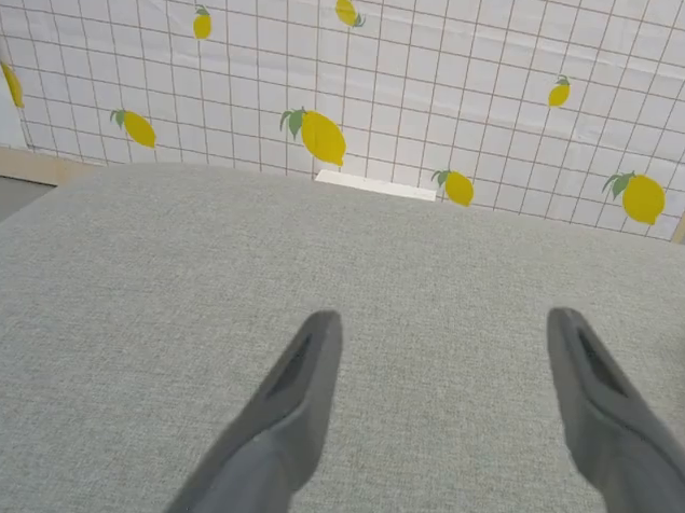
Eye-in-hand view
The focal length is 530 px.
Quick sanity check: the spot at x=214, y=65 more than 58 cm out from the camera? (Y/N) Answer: Y
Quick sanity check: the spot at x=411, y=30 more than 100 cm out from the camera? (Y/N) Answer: N
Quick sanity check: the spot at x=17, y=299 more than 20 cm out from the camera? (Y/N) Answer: Y
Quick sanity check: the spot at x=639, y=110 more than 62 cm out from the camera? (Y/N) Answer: Y
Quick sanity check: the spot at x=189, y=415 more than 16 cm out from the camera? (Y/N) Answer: Y
